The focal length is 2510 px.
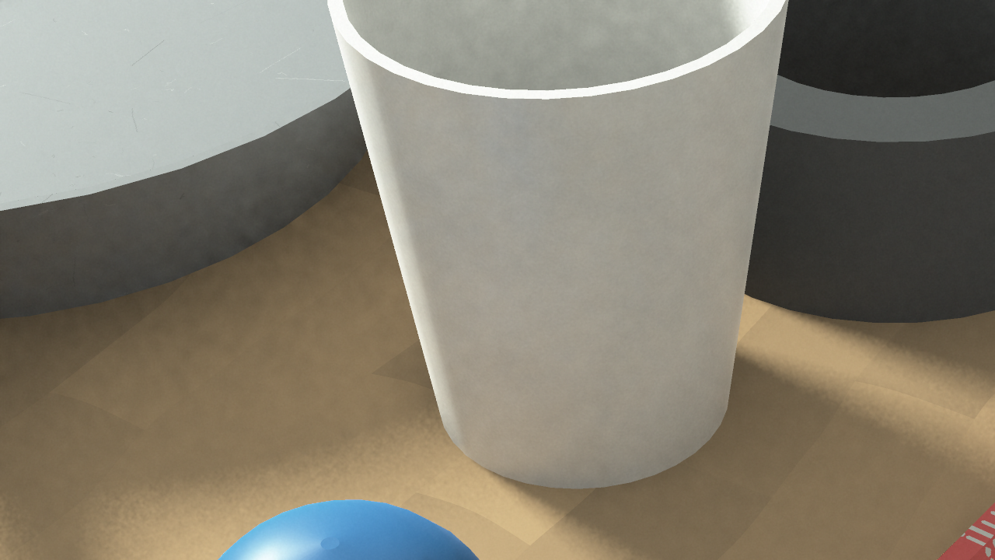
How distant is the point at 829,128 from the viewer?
54.3 centimetres

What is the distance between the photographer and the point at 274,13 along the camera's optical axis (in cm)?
69.2

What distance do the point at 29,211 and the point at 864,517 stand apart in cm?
19.1

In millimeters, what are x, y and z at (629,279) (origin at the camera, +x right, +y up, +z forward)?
(25, 0, 486)

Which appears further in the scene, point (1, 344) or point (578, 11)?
point (1, 344)

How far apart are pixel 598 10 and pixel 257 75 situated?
0.503 feet

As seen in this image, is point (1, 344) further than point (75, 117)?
No

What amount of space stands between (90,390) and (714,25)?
6.39 inches

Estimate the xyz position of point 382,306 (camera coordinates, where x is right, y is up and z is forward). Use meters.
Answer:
(-0.027, -0.006, 0.583)

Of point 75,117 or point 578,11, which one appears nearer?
point 578,11

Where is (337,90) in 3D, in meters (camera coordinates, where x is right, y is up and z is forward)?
(-0.037, 0.043, 0.576)

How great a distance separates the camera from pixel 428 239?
492mm

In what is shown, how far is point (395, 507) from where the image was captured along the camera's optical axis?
1.445ft

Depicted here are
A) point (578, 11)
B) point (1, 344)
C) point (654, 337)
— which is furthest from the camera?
point (1, 344)

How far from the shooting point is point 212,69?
26.34 inches

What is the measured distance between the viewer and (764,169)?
0.553 metres

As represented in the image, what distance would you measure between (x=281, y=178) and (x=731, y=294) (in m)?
0.127

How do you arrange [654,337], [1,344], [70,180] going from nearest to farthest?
[654,337]
[1,344]
[70,180]

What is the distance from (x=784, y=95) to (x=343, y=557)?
184mm

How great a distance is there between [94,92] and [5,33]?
46 millimetres

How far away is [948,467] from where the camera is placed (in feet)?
1.714

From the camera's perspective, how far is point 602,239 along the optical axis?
1.568ft

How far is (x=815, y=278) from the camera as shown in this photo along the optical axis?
563mm
